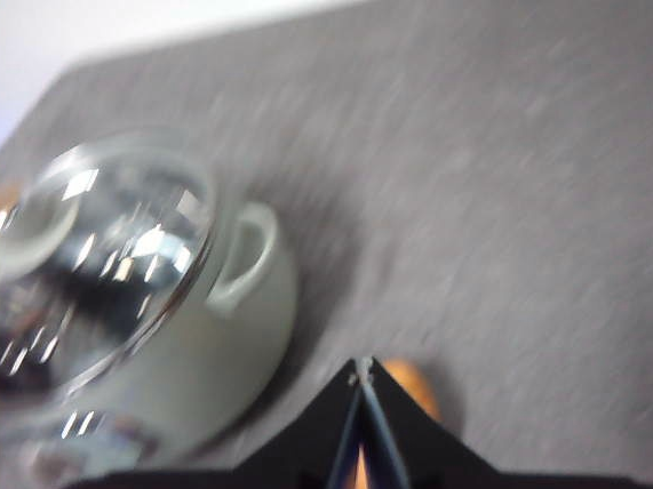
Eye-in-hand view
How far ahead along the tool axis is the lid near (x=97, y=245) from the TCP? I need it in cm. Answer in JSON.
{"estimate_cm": 26.5}
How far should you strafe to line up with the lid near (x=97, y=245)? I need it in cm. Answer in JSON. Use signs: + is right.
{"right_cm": -20.3}
